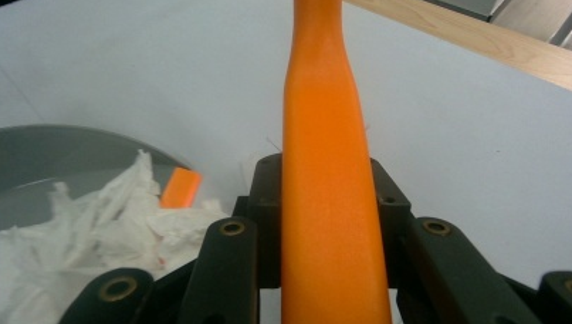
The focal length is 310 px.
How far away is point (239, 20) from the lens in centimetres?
31.0

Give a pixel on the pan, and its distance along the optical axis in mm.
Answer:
(30, 158), 203 mm

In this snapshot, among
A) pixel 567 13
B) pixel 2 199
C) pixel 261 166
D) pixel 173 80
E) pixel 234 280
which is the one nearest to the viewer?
pixel 234 280

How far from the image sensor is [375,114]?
232 mm

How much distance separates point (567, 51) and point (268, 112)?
0.313 meters

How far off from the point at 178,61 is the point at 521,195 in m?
0.277

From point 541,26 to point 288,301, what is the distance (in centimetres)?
192.6

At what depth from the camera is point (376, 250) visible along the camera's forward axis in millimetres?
69

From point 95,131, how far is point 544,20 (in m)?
1.950

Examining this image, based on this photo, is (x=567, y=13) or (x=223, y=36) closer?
(x=223, y=36)

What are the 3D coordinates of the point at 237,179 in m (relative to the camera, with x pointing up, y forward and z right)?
(-0.011, 0.200, -0.031)

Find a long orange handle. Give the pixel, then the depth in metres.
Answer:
[327, 147], 0.083 metres

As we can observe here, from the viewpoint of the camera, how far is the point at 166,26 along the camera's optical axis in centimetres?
30.6

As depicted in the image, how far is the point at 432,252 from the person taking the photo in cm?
6.3

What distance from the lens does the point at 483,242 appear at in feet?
0.562

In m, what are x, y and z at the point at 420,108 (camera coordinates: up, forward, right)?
(0.041, 0.235, 0.103)

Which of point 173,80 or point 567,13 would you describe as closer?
point 173,80

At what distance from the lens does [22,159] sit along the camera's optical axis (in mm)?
202

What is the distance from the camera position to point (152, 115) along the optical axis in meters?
0.234
